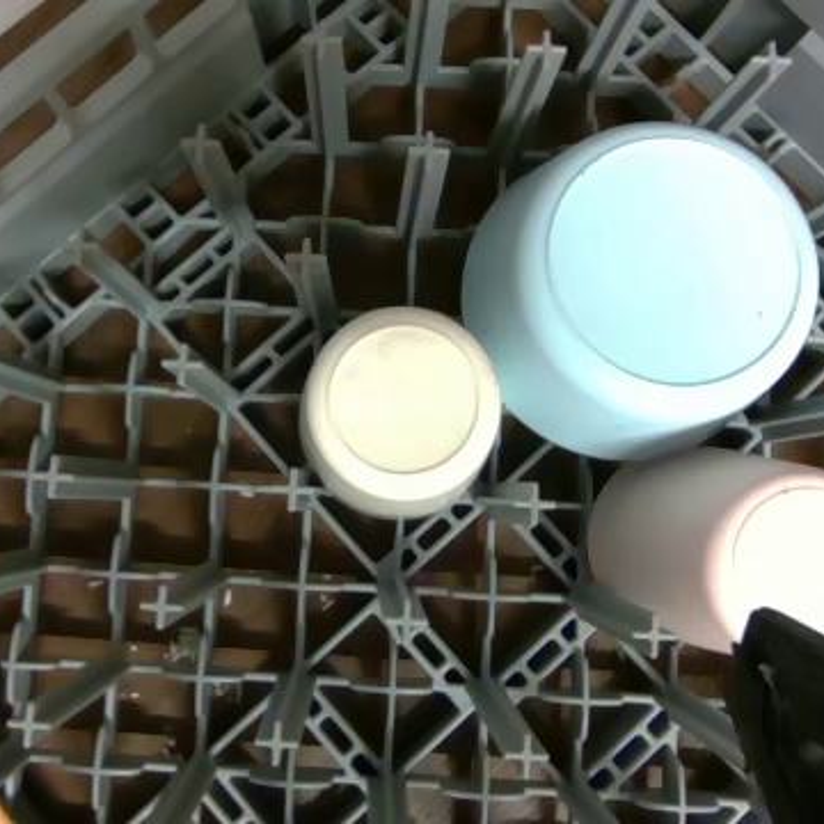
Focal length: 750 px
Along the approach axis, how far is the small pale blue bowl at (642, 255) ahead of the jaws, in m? About 0.160 m
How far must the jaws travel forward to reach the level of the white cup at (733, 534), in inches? About 4.5 in
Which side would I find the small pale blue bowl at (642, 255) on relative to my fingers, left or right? Right
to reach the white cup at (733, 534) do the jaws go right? Yes
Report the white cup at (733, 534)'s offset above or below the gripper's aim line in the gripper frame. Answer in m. 0.054 m down
